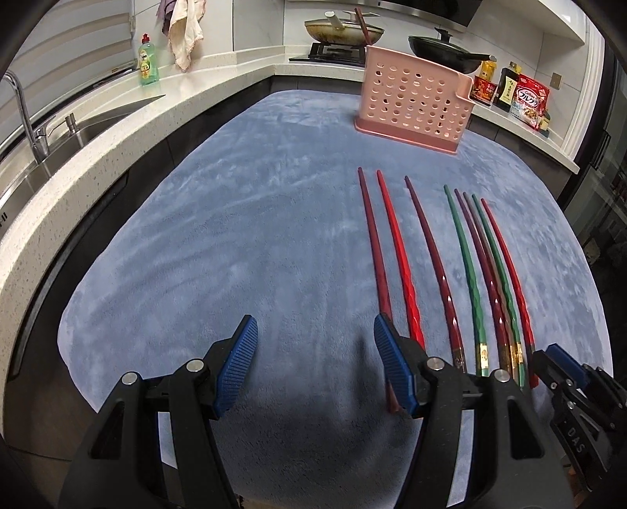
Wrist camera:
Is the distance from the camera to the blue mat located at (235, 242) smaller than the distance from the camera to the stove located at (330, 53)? Yes.
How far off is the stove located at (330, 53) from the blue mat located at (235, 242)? 977 mm.
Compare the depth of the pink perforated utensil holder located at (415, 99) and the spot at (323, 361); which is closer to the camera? The spot at (323, 361).
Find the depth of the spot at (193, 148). 376 mm.
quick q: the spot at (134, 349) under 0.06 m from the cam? No.
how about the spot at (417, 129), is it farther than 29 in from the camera No.
